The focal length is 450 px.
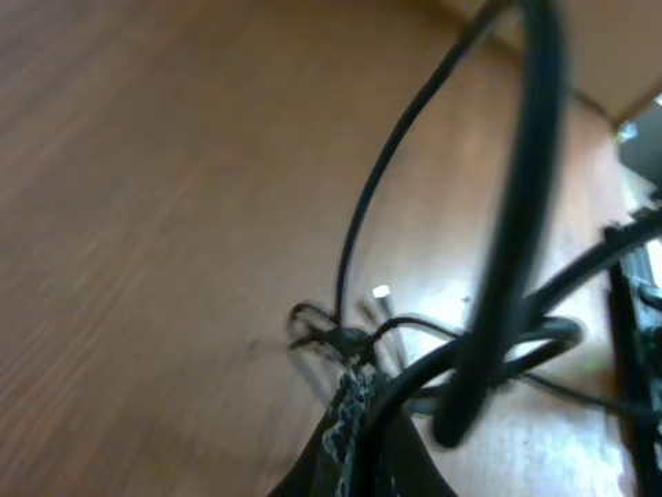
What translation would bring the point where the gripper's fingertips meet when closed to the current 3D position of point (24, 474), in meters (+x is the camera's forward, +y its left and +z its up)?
(0.163, 0.174, -0.088)

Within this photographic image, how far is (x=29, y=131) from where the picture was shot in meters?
0.360

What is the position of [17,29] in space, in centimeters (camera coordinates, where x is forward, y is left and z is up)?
(40.3, 26.3, 18.4)

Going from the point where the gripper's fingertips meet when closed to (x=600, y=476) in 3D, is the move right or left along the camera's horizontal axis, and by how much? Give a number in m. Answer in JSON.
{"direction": "right", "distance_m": 0.240}

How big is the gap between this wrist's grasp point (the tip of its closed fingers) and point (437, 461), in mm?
289

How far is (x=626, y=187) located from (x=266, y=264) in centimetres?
62.3

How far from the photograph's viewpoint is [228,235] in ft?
1.234

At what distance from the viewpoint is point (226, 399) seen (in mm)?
312

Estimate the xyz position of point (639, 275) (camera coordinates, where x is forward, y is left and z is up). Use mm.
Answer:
(514, -380, -33)

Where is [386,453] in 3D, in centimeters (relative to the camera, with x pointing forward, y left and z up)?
(6.5, -0.8, -3.0)

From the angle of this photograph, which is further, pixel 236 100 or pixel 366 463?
pixel 236 100

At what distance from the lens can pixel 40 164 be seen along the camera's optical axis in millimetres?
350

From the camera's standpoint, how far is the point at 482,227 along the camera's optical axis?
49.8cm

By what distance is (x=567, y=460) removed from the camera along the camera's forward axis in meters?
0.382

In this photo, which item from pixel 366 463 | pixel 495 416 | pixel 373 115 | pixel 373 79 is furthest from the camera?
pixel 373 79

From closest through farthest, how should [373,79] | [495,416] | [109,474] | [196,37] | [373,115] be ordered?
[109,474] < [495,416] < [196,37] < [373,115] < [373,79]

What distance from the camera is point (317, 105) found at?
0.496 meters

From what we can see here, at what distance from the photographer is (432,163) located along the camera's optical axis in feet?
1.711

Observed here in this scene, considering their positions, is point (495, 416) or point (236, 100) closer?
point (495, 416)

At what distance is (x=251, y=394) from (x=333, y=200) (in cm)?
19.7

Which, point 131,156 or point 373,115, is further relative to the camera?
point 373,115

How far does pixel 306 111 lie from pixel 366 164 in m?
0.086

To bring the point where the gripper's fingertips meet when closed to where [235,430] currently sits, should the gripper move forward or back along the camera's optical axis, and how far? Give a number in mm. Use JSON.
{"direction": "forward", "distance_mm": 210}

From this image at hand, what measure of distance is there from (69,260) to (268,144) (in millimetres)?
199

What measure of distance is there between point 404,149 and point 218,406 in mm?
341

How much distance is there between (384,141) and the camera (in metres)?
0.508

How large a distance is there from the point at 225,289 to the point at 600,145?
68.2 centimetres
